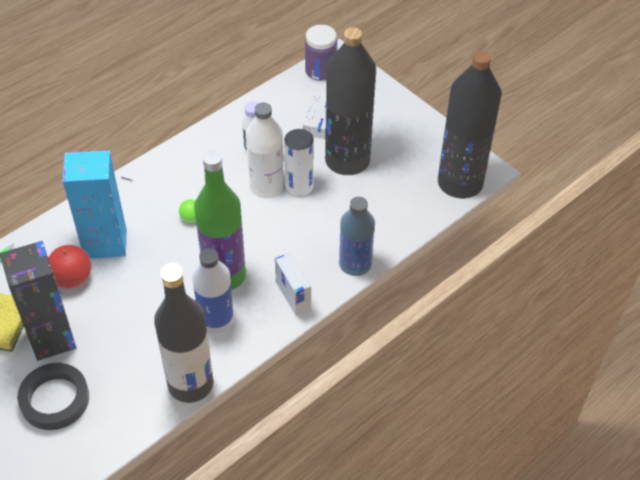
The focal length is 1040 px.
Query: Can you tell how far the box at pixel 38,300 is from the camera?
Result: 1.60 m
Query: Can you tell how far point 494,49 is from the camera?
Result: 3.13 m
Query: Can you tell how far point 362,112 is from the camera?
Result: 1.85 m
